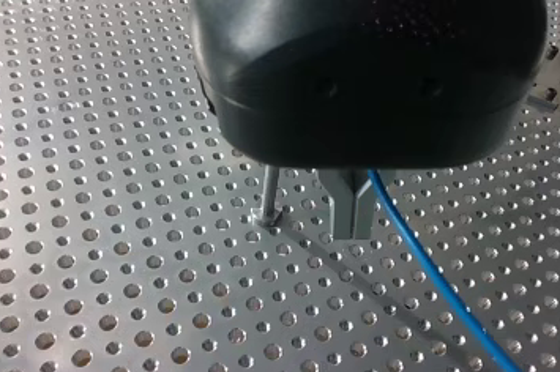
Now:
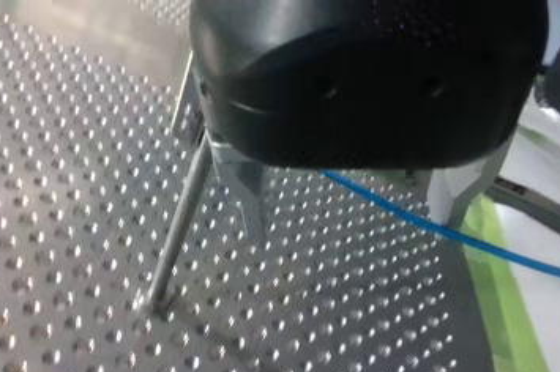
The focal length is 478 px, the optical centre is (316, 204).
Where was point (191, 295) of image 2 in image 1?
[297, 214]
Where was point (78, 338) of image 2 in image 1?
[202, 242]
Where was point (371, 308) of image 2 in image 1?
[480, 235]
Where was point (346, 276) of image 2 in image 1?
[455, 203]
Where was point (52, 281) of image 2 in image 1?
[186, 197]
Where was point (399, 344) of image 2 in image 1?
[508, 271]
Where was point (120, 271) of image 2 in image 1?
[239, 191]
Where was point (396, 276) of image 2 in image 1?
[516, 206]
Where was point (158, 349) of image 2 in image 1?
[265, 255]
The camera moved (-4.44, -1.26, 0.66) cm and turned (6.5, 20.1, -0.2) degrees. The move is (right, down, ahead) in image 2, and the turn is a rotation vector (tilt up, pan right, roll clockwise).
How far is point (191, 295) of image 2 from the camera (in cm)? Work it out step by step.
In image 1: (297, 214)
Lens distortion: small
Corrected for the turn = (297, 214) rotated by (-6.5, -20.1, 0.2) degrees = (118, 272)
Shift in x = 118 − 191 = -73 px
Pixels from centre = 118 − 316 = -198 px
Depth = (focal length × move right − pixels from centre × move ahead) / shift = (478 × (-4.44) − (-198) × 0.66) / (-73) = (-2122.32 − (-130.68)) / (-73) = -1991.64 / (-73) = 27.3 cm
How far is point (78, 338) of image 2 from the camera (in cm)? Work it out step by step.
In image 1: (202, 242)
Lens distortion: small
Corrected for the turn = (202, 242) rotated by (-6.5, -20.1, 0.2) degrees = (-5, 308)
Shift in x = -5 − 78 = -83 px
Pixels from centre = -5 − 316 = -321 px
Depth = (focal length × move right − pixels from centre × move ahead) / shift = (478 × (-4.44) − (-321) × 0.66) / (-83) = (-2122.32 − (-211.86)) / (-83) = -1910.46 / (-83) = 23.0 cm
